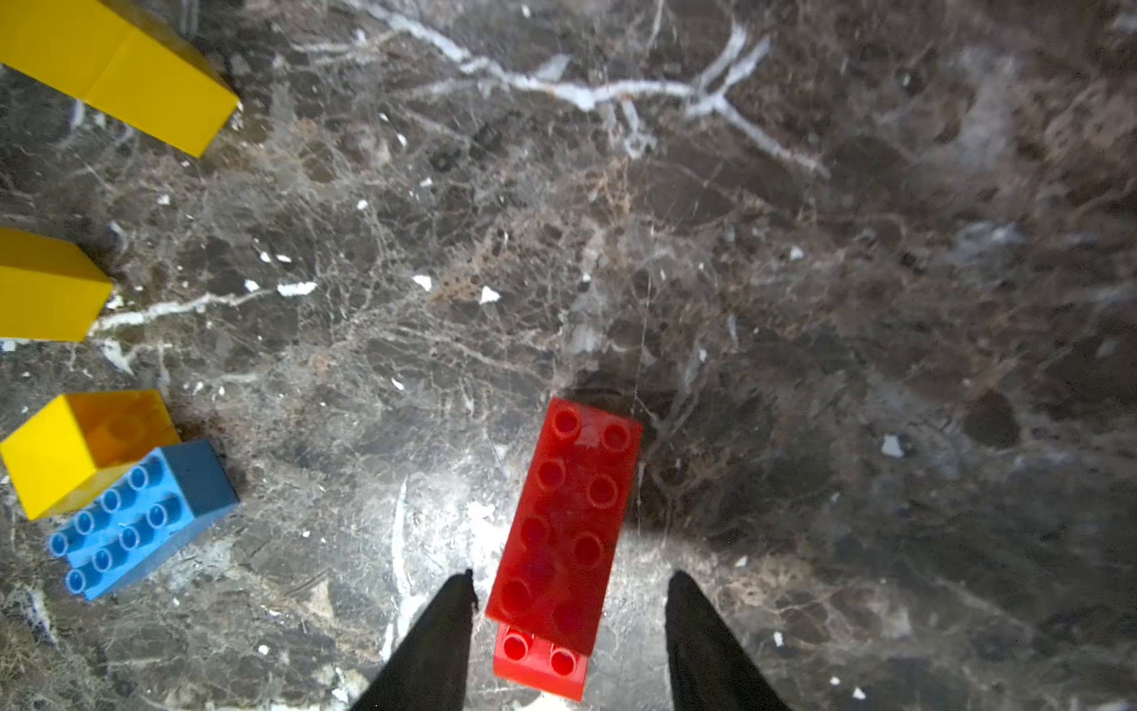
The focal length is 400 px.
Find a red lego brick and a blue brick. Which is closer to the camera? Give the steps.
Red lego brick: pixel (546, 598), depth ≈ 10.1 cm
Blue brick: pixel (172, 497), depth ≈ 15.8 cm
Comparison: 10.1 < 15.8
Answer: red lego brick
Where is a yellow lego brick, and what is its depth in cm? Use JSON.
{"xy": [92, 433], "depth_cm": 15.3}
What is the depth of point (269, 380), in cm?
17.3
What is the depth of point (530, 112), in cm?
15.4
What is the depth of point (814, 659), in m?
0.138
